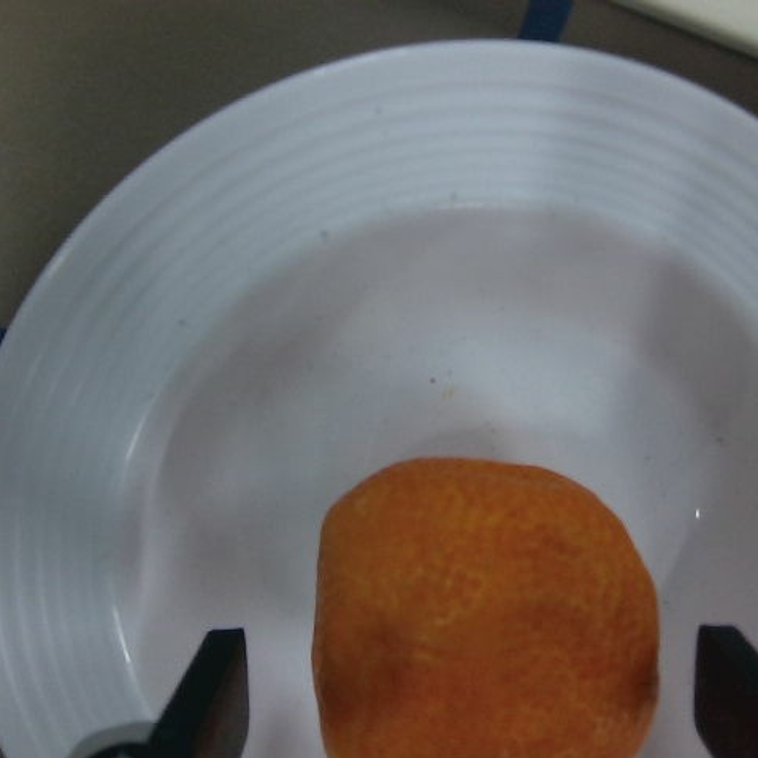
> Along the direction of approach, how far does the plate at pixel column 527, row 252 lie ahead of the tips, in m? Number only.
0.013
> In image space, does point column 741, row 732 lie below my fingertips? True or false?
true
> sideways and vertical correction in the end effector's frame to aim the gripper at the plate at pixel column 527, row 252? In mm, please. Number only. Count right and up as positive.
(14, 86)
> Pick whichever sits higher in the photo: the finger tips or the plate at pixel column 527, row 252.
the plate at pixel column 527, row 252
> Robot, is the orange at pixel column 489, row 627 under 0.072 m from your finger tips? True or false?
true
